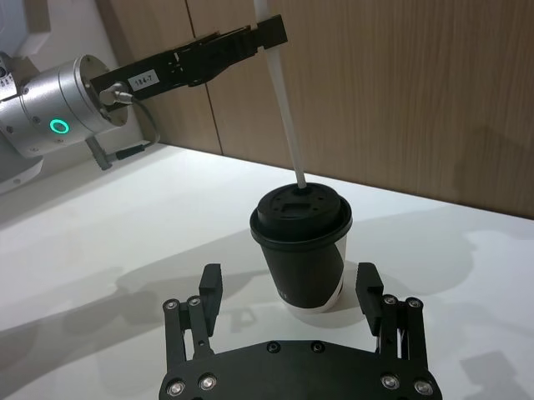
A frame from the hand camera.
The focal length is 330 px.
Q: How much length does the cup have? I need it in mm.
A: Roughly 112 millimeters.
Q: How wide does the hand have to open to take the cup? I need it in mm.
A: Roughly 69 millimeters.
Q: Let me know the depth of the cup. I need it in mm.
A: Roughly 256 millimeters.
